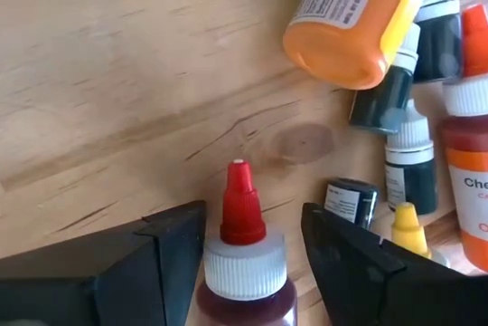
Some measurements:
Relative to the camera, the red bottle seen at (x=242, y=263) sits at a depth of 0.083 m.
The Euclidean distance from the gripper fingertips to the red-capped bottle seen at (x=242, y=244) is 0.024 m.
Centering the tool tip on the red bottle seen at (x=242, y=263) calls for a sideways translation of 0.007 m to the left.
